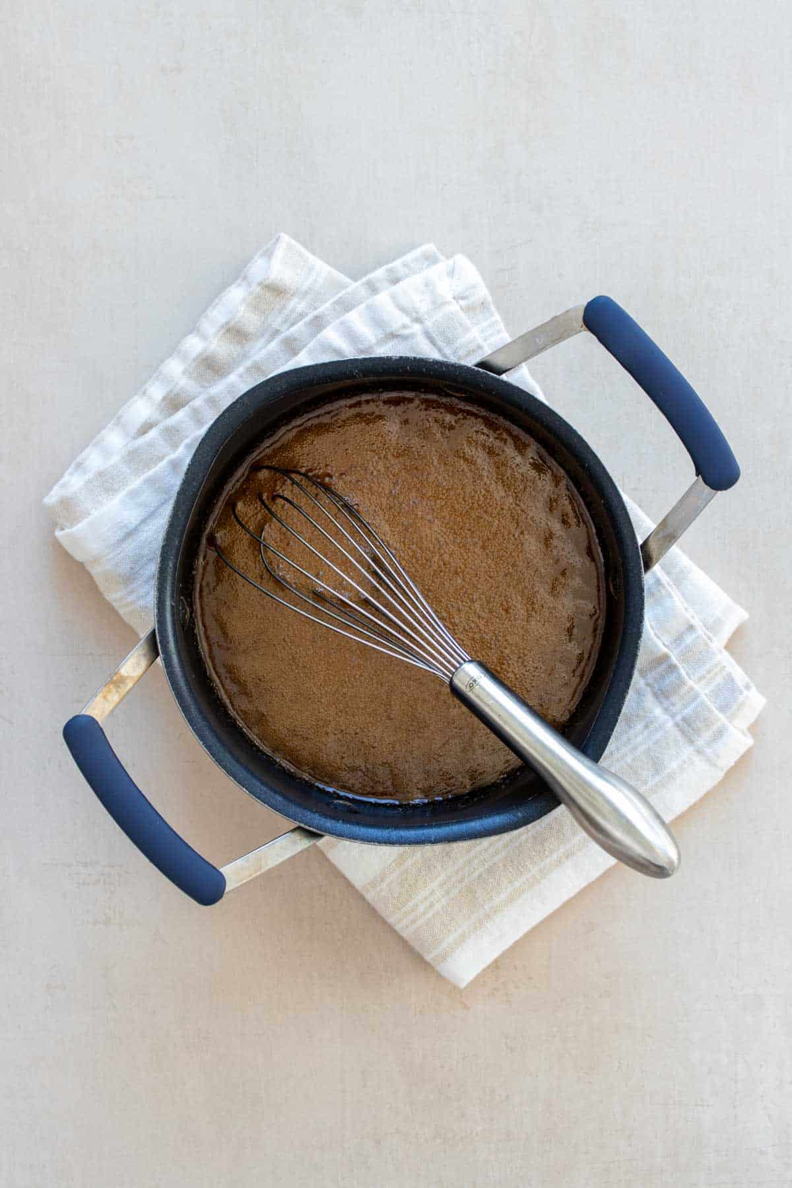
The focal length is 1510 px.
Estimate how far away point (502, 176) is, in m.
0.78
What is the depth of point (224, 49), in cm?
77.4
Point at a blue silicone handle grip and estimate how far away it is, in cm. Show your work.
Location: (664, 390)
Edge pixels: (595, 297), (732, 485)
Span in pixels = √((732 − 595)² + (485 − 297)²) = 233 px
True span ≈ 10.1 cm
Depth = focal length × true span / span in pixels = 1510 × 10.1 / 233 = 65.5 cm
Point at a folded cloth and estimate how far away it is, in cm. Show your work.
Location: (442, 325)
Edge pixels: (204, 319), (608, 865)
Span in pixels = √((608 − 204)² + (865 − 319)²) = 679 px
True span ≈ 33.6 cm
Depth = focal length × true span / span in pixels = 1510 × 33.6 / 679 = 74.7 cm
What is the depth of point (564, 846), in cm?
75.0
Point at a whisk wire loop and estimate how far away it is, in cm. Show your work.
Location: (377, 570)
Edge pixels: (258, 497), (455, 670)
Span in pixels = √((455 − 258)² + (670 − 497)²) = 262 px
True span ≈ 12.2 cm
Depth = focal length × true span / span in pixels = 1510 × 12.2 / 262 = 70.3 cm
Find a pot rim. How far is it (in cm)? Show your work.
Location: (418, 812)
Edge pixels: (340, 362), (447, 840)
Span in pixels = √((447 − 340)² + (840 − 362)²) = 490 px
True span ≈ 21.7 cm
Depth = focal length × true span / span in pixels = 1510 × 21.7 / 490 = 66.9 cm
